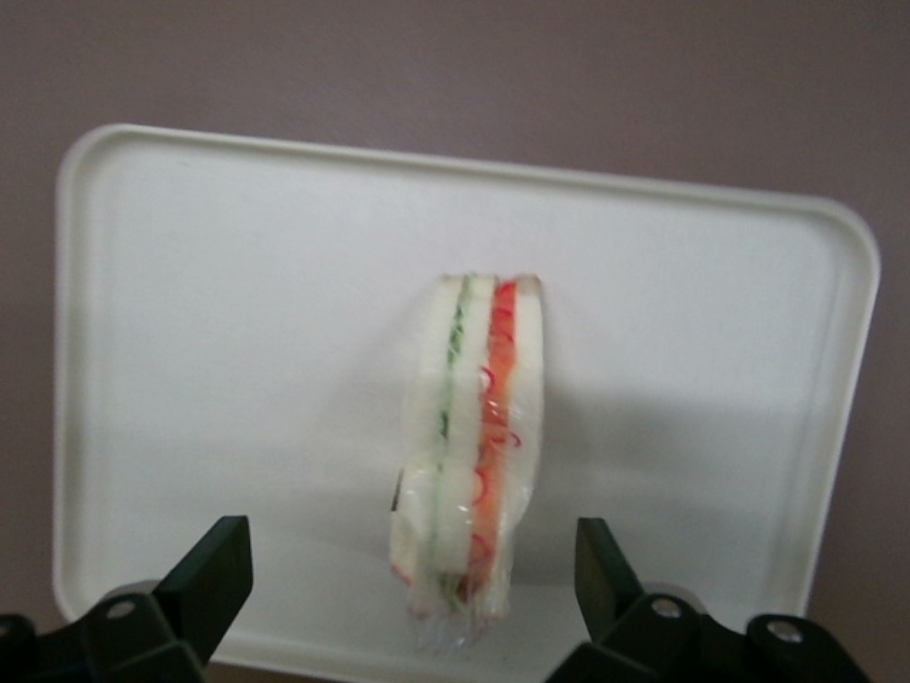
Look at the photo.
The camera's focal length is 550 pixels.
how to center the jaws on the tray near x=215, y=285? left or right, up or down, how much
A: right 11 centimeters / up 6 centimeters
B: right 11 centimeters / down 6 centimeters
C: left 11 centimeters / down 6 centimeters
D: left 11 centimeters / up 6 centimeters
Answer:
D
How far ahead of the fingertips, along the gripper's axis, is the tray near x=215, y=285?
A: 6 centimeters
B: 4 centimeters
C: 12 centimeters
D: 9 centimeters
Answer:
C
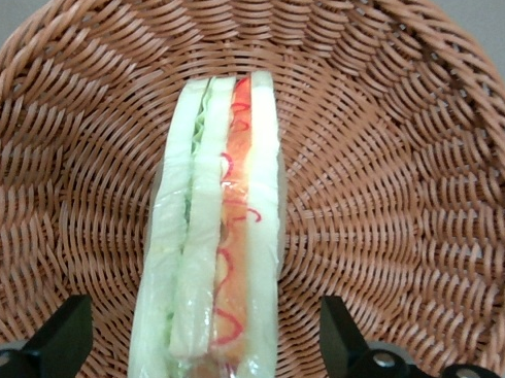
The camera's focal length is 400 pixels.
how to center the jaws on the basket near x=401, y=129? left or right, up or down, how much
A: left 11 centimeters / down 7 centimeters
B: left 11 centimeters / up 7 centimeters
C: right 11 centimeters / up 7 centimeters
D: right 11 centimeters / down 7 centimeters
Answer:
C
How far ahead of the fingertips, along the gripper's axis, is the basket near x=401, y=129?
A: 8 centimeters
B: 1 centimeter
C: 4 centimeters
D: 2 centimeters
Answer:
A
